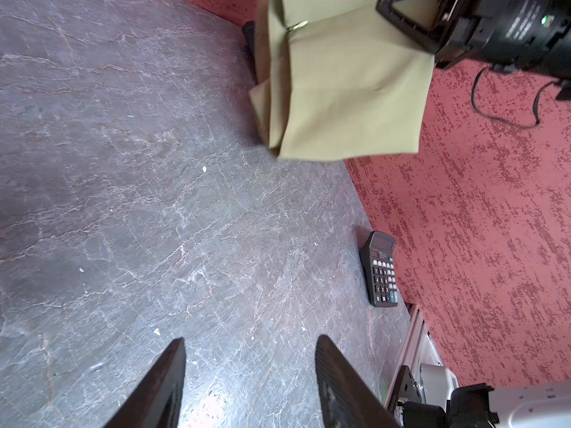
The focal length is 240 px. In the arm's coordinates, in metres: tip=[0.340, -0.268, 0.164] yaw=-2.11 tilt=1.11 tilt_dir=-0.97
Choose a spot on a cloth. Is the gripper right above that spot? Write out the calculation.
Cloth: pixel (344, 73)
Spot straight below the gripper: (127, 351)
Offset right in the picture: about 0.127 m
Offset up in the picture: about 0.258 m
Picture right, in the arm's axes = (cos(yaw), sin(yaw)) = (cos(-2.11), sin(-2.11)) = (-0.513, -0.858)
Picture up, in the arm's axes = (-sin(yaw), cos(yaw)) = (0.858, -0.513)
Move = offset right * picture right + offset up * picture up = 0.127 * (-0.513, -0.858) + 0.258 * (0.858, -0.513) = (0.156, -0.241) m
Target = tip + move = (0.340, -0.268) + (0.156, -0.241) = (0.496, -0.509) m
Distance to move = sqrt(0.156^2 + (-0.241)^2) = 0.287 m
Lined up (within 0.02 m)? 0.287 >= 0.02, so no
